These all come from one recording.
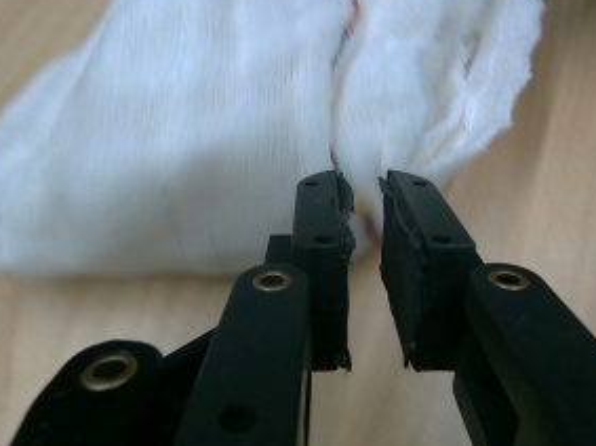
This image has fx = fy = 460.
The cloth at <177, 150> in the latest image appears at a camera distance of 10.6 centimetres.
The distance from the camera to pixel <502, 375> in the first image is 6.1 centimetres.
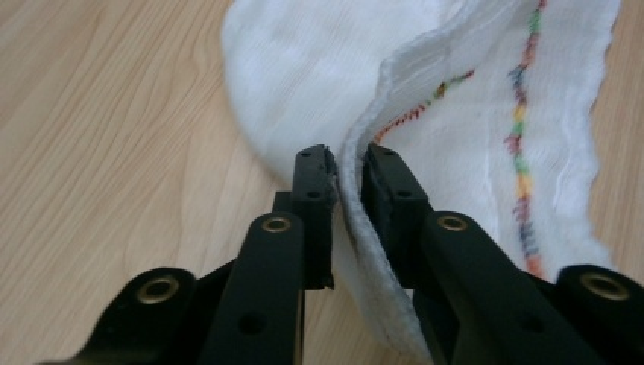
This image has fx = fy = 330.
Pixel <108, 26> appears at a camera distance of 18.4 centimetres.
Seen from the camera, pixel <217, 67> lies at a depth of 16.5 centimetres.
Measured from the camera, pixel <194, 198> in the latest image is 14.2 centimetres away.
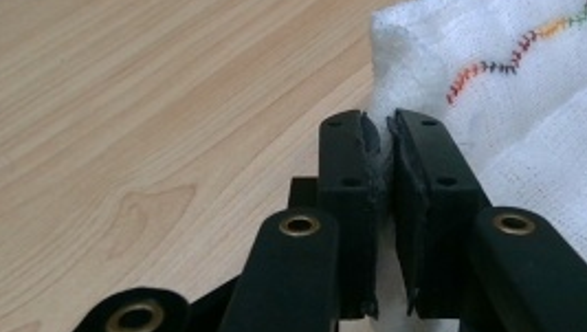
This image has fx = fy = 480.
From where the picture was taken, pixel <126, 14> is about 24.6 centimetres away.
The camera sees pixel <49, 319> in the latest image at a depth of 16.7 centimetres.
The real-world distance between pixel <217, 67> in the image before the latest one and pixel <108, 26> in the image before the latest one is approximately 7.7 centimetres.
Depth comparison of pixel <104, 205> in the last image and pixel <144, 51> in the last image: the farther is pixel <144, 51> in the last image.
